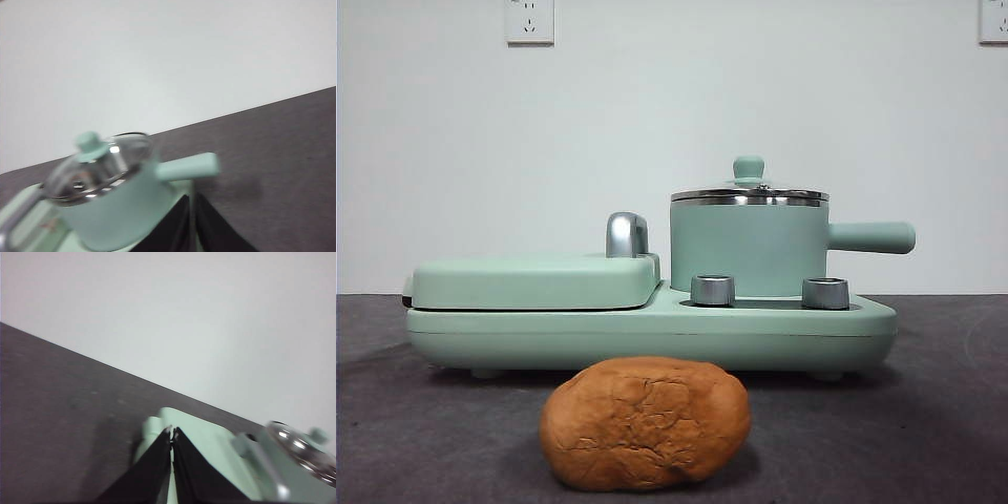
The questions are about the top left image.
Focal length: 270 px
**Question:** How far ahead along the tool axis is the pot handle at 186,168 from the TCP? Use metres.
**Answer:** 0.204

